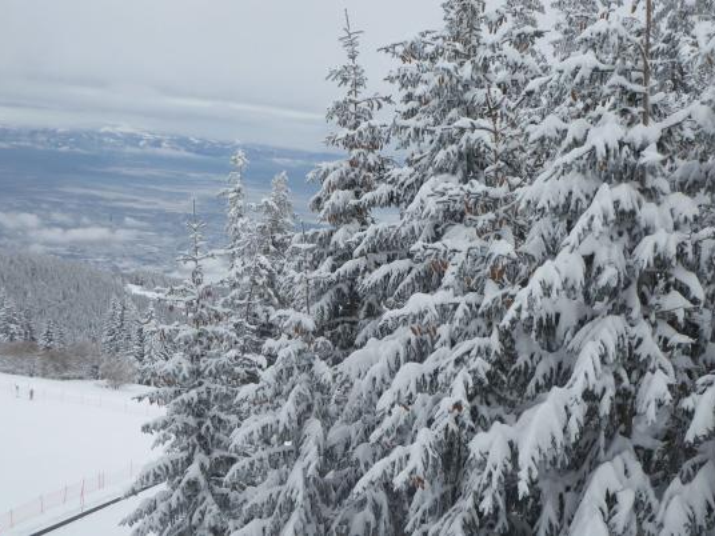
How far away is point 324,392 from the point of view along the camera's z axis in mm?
13106

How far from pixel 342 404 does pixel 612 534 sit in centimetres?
731

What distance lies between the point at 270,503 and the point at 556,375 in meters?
7.51

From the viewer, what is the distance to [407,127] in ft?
38.1

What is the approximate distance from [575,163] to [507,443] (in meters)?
3.28

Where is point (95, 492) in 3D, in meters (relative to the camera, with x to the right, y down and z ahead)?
(-14.91, 12.79, 36.98)

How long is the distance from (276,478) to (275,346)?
2797 millimetres

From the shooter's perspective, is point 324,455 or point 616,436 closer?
point 616,436

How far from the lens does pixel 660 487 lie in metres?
7.86

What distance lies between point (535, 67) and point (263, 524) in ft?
33.0

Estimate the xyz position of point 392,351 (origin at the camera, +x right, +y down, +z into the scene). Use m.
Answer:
(0.56, 1.33, 10.32)

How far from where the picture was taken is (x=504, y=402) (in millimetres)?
9195

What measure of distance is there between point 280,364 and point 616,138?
8155 mm

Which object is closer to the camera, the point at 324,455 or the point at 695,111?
the point at 695,111

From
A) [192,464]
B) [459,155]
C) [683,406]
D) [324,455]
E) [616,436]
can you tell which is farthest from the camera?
[192,464]

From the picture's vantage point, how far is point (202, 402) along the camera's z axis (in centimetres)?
1774

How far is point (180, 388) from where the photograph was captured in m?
17.8

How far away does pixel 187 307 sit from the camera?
696 inches

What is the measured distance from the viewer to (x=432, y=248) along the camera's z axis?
29.1ft

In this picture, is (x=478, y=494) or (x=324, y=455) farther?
(x=324, y=455)

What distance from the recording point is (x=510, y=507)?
357 inches

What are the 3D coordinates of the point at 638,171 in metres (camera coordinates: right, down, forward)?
(3.06, -1.05, 7.00)

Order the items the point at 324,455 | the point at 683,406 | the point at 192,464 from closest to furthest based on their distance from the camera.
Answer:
the point at 683,406
the point at 324,455
the point at 192,464
